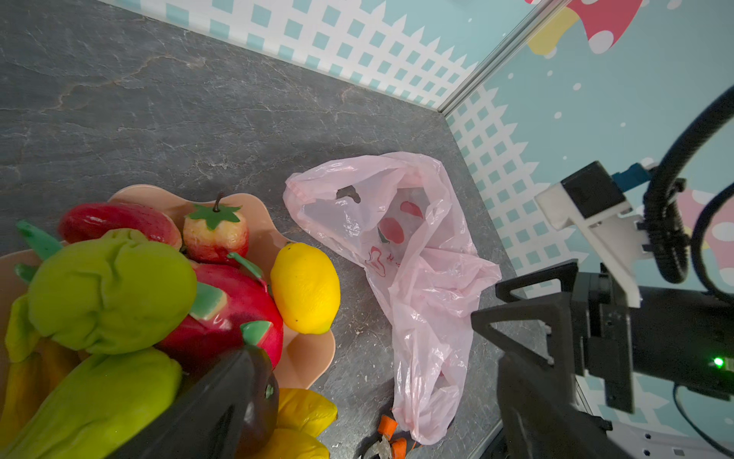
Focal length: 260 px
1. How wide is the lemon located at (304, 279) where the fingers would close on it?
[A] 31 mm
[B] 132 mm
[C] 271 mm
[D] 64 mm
D
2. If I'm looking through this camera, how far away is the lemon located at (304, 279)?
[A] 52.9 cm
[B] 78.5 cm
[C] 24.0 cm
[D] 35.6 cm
C
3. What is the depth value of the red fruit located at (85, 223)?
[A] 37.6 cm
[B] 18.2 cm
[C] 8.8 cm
B
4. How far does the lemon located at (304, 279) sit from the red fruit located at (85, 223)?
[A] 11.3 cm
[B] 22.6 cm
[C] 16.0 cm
C
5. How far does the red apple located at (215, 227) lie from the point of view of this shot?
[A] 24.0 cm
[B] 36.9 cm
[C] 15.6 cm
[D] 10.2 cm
A
